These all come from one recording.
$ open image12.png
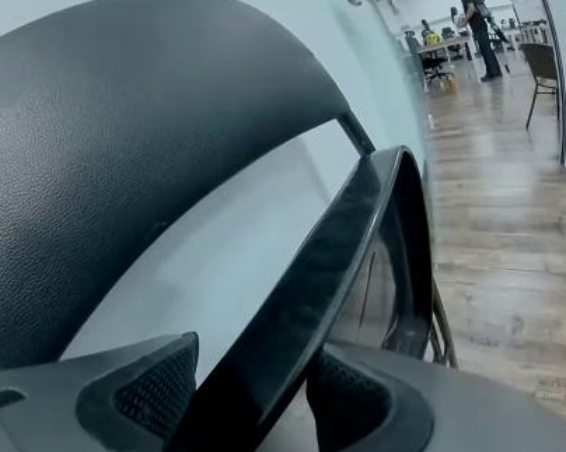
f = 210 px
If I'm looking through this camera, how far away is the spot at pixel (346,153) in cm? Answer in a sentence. In this image, the depth of the spot at pixel (346,153) is roughly 43.3 cm.
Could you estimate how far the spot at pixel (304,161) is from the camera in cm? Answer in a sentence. The camera sees the spot at pixel (304,161) at a depth of 32.8 cm.
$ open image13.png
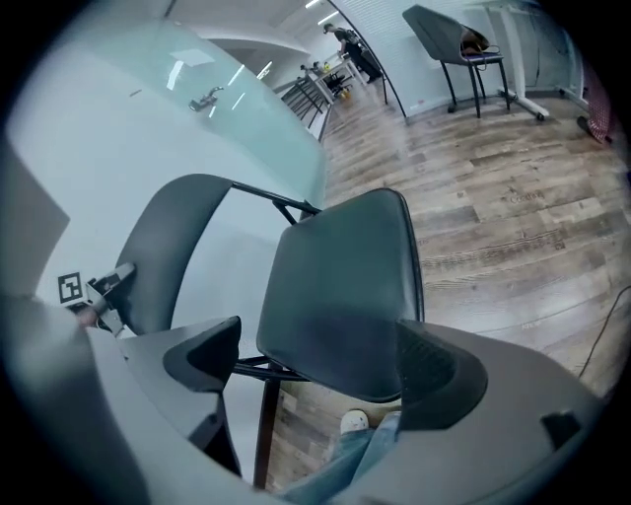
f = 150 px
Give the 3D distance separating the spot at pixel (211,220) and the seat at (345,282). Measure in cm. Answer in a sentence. Measured point to point, the spot at pixel (211,220) and the seat at (345,282) are 64.4 cm apart.
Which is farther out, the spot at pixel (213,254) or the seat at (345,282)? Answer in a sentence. Between the spot at pixel (213,254) and the seat at (345,282), the greater distance from the camera belongs to the spot at pixel (213,254).
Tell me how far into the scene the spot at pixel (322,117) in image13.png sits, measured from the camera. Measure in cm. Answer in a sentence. The spot at pixel (322,117) in image13.png lies at roughly 233.3 cm from the camera.
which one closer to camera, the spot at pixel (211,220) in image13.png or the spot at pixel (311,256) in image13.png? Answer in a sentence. Of the spot at pixel (211,220) in image13.png and the spot at pixel (311,256) in image13.png, the shallower in depth is the spot at pixel (311,256) in image13.png.
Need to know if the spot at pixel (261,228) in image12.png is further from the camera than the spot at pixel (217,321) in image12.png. Yep.
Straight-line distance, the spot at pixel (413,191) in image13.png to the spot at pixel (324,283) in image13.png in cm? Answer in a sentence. The distance separating the spot at pixel (413,191) in image13.png and the spot at pixel (324,283) in image13.png is roughly 73.2 cm.
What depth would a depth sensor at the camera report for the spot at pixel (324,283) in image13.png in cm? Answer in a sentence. The distance from the camera to the spot at pixel (324,283) in image13.png is 30.4 cm.
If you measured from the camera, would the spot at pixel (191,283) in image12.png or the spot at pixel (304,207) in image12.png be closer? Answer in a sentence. Between the spot at pixel (191,283) in image12.png and the spot at pixel (304,207) in image12.png, the one that comes first in depth is the spot at pixel (191,283) in image12.png.
